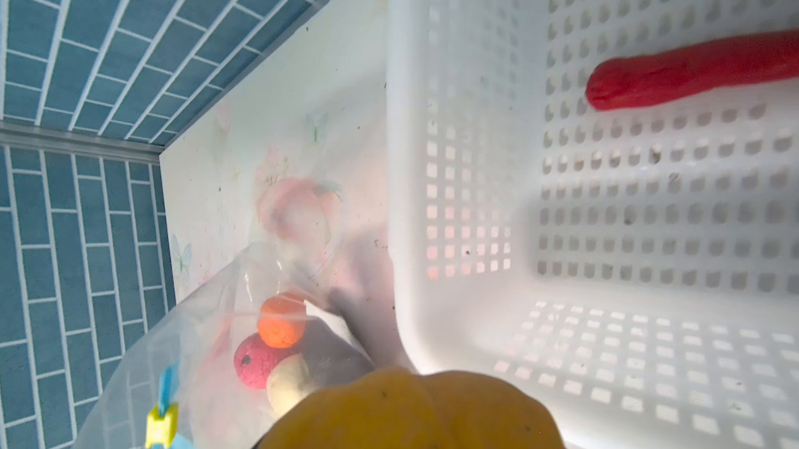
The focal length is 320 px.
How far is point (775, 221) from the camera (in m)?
0.157
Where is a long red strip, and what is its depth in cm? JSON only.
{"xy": [742, 60], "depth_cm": 14.8}
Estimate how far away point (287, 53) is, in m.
0.388
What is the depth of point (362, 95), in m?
0.320
